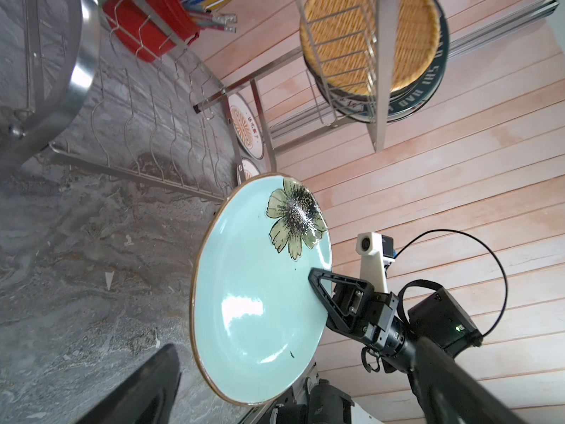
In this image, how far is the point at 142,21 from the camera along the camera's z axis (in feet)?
1.243

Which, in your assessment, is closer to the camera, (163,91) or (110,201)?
(110,201)

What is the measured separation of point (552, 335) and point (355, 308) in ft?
2.203

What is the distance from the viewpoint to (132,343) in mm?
269

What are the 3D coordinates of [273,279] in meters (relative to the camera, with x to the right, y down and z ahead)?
(-0.009, 0.066, 0.244)

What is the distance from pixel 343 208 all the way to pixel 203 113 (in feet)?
1.651

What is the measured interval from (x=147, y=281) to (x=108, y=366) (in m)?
0.089

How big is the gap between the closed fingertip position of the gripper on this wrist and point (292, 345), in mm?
182

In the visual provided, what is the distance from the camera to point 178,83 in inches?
20.02

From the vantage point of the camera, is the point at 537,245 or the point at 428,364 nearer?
the point at 428,364

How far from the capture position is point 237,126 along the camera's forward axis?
0.717 metres

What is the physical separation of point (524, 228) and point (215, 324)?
0.846 m

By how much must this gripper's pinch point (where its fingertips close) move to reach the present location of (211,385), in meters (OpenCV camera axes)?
(-0.052, 0.056, 0.067)

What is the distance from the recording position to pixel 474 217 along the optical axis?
2.180 feet

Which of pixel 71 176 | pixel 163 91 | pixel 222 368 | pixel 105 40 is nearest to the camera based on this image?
pixel 222 368

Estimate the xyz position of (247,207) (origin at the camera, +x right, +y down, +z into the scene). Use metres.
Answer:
(-0.029, -0.003, 0.199)

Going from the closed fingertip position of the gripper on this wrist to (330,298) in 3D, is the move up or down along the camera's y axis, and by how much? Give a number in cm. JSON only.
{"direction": "down", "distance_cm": 4.8}

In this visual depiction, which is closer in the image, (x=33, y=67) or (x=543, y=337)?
(x=33, y=67)

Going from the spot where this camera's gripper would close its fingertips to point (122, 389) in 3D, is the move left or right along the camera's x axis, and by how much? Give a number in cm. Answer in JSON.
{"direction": "left", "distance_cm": 5.2}

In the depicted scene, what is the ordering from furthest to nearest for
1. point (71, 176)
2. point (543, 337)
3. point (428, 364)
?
point (543, 337) > point (71, 176) > point (428, 364)

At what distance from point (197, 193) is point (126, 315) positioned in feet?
0.704

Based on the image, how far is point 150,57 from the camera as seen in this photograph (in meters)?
0.431

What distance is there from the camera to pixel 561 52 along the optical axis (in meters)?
0.646

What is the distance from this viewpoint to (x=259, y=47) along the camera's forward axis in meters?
0.640

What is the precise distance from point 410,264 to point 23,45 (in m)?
0.853

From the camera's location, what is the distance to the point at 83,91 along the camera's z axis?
15.9 cm

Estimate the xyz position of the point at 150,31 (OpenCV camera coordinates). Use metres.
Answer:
(-0.203, -0.261, 0.388)
